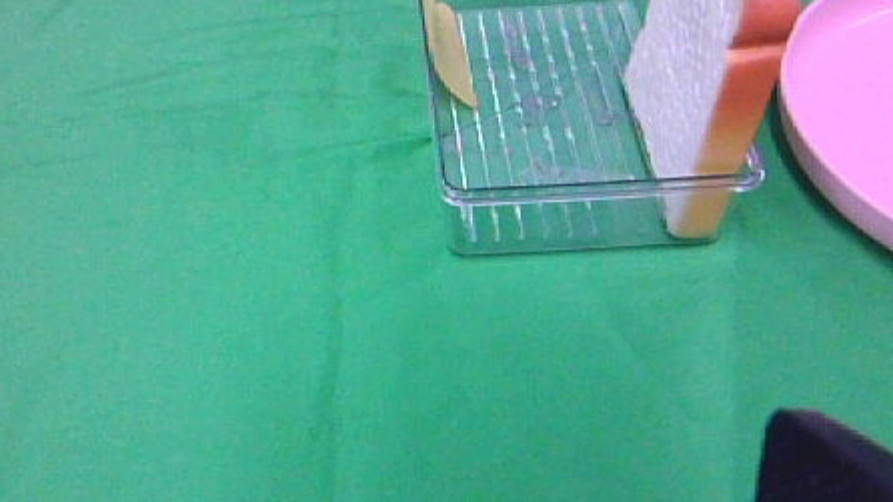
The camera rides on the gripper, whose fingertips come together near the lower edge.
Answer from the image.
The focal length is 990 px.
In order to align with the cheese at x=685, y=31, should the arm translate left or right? Pretty sure it's right.
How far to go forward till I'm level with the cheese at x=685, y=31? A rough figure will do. Around 0.31 meters to go.
